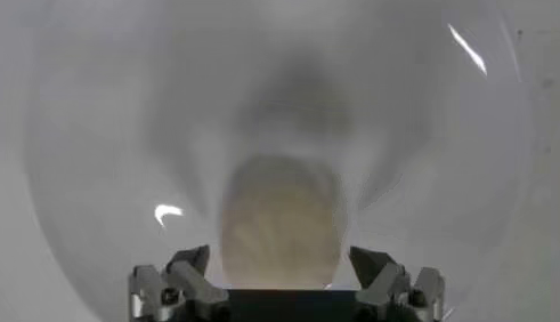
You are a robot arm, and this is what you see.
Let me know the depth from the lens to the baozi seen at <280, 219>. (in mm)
around 263 millimeters
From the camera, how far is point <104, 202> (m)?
around 0.241 meters
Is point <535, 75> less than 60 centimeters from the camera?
yes
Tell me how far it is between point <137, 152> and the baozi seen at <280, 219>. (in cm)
around 10.6 centimeters
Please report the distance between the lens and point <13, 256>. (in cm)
around 25.1 centimeters
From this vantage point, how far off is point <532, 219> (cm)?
around 28.8 centimeters
